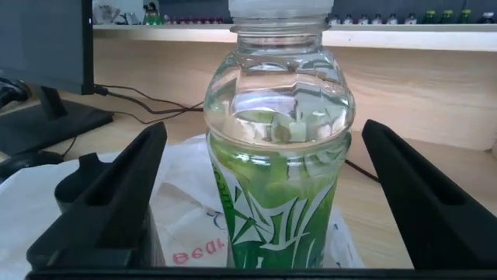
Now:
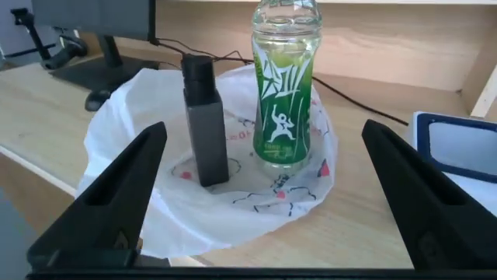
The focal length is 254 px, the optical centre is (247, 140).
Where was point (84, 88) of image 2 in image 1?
[1, 152]
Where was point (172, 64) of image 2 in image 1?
[131, 114]
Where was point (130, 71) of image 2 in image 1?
[71, 125]
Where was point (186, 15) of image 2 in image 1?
[149, 55]
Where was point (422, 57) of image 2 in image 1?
[438, 109]
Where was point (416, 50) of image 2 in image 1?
[431, 101]
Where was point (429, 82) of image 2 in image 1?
[448, 139]
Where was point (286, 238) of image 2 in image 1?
out of view
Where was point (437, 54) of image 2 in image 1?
[458, 106]
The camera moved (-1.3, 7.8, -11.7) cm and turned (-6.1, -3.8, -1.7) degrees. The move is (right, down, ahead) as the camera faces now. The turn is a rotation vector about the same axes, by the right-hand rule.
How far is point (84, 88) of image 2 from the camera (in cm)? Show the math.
In image 1: (1, 152)
Lens distortion: small
Without the rotation = (1, 152) rotated by (6.1, 3.8, 1.7) degrees = (31, 118)
Shift in x = 31 − 84 = -53 px
Pixels from centre = 31 − 247 = -216 px
Depth = (focal length × move right − pixels from centre × move ahead) ÷ shift = (254 × (-1.3) − (-216) × (-11.7)) ÷ (-53) = (-330.2 − 2527.2) ÷ (-53) = -2857.4 ÷ (-53) = 53.9 cm
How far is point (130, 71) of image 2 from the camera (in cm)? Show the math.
In image 1: (71, 125)
Lens distortion: small
Without the rotation = (71, 125) rotated by (6.1, 3.8, 1.7) degrees = (94, 94)
Shift in x = 94 − 130 = -36 px
Pixels from centre = 94 − 247 = -153 px
Depth = (focal length × move right − pixels from centre × move ahead) ÷ shift = (254 × (-1.3) − (-153) × (-11.7)) ÷ (-36) = (-330.2 − 1790.1) ÷ (-36) = -2120.3 ÷ (-36) = 58.9 cm
